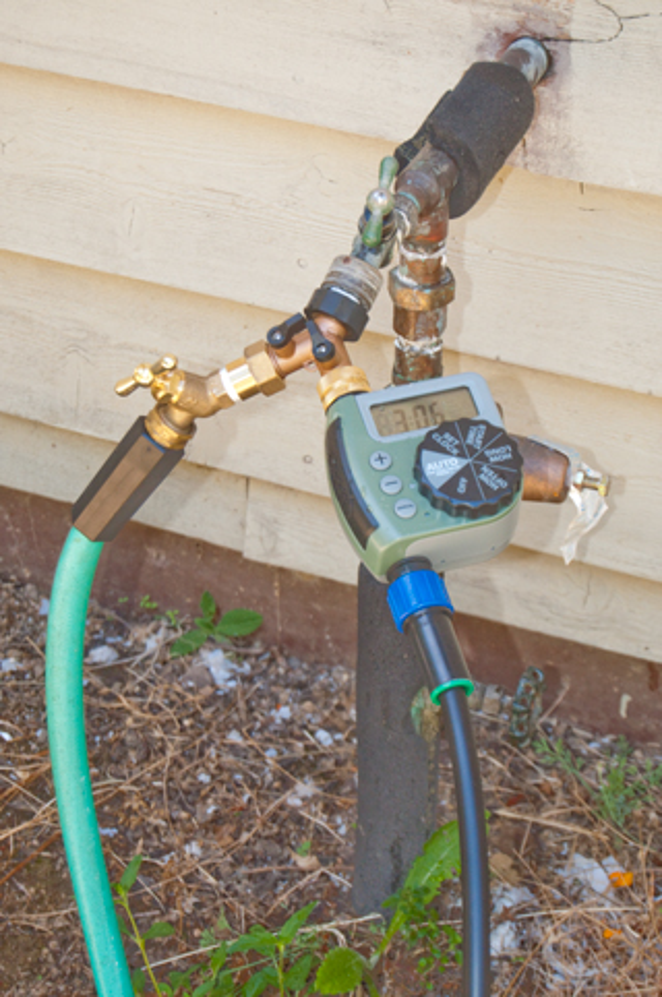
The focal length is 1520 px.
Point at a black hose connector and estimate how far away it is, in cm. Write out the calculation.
Location: (429, 623)
Endpoints: (404, 559), (466, 693)
Apparent size = sqrt((466 - 404)^2 + (693 - 559)^2) = 148 px
Real size: about 8.4 cm
Distance from the camera = focal length * real size / apparent size = 1520 * 8.4 / 148 = 86.3 cm
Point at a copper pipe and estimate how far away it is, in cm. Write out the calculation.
Location: (543, 472)
Endpoints: (526, 437), (557, 501)
Apparent size = sqrt((557 - 526)^2 + (501 - 437)^2) = 71 px
Real size: about 4.6 cm
Distance from the camera = focal length * real size / apparent size = 1520 * 4.6 / 71 = 98.5 cm
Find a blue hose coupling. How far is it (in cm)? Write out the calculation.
Location: (416, 594)
Endpoints: (389, 605), (443, 584)
Apparent size = sqrt((443 - 389)^2 + (605 - 584)^2) = 58 px
Real size: about 3.3 cm
Distance from the camera = focal length * real size / apparent size = 1520 * 3.3 / 58 = 86.5 cm
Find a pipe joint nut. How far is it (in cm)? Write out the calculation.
Location: (420, 292)
Endpoints: (389, 290), (454, 294)
Apparent size = sqrt((454 - 389)^2 + (294 - 290)^2) = 65 px
Real size: about 4.2 cm
Distance from the camera = focal length * real size / apparent size = 1520 * 4.2 / 65 = 98.2 cm
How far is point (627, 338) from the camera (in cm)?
121.0
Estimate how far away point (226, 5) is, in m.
1.181
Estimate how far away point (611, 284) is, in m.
1.192
